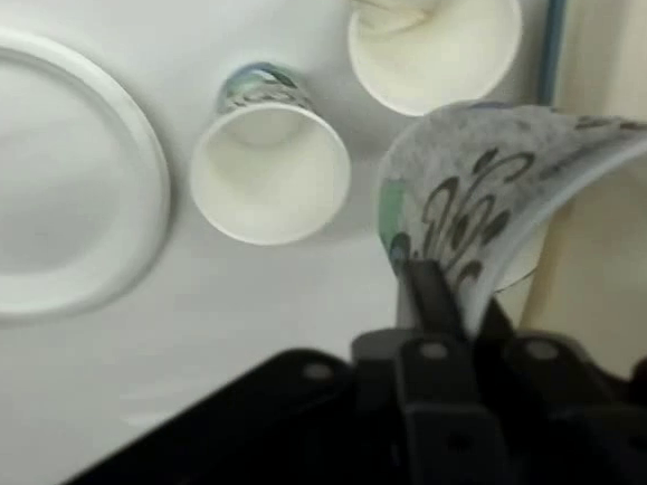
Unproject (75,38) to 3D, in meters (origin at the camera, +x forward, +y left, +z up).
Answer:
(0.511, 0.157, 0.129)

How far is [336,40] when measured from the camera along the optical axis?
1.746 feet

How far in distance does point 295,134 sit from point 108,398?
0.933 ft

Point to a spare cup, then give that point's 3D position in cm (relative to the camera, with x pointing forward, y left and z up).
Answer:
(460,53), at (46.4, -7.7, 10.7)

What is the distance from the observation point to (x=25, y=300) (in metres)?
0.597

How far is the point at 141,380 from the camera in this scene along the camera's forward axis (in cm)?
66.7

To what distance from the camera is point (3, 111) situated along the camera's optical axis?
1.729 feet

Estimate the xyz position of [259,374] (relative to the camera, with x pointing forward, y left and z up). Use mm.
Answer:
(120, 9, -19)

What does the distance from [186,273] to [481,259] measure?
483 millimetres

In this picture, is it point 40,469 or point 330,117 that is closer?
point 330,117

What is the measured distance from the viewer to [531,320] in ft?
0.820

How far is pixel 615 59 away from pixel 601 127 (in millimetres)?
346

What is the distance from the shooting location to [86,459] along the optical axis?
0.709 meters

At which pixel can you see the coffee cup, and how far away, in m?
(460, 186), 0.180 m

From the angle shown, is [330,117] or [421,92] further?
[330,117]

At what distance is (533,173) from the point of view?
15.4 cm

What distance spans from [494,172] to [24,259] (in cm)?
49.0

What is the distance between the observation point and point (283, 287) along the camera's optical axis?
0.633 m

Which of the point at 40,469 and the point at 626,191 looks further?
the point at 40,469
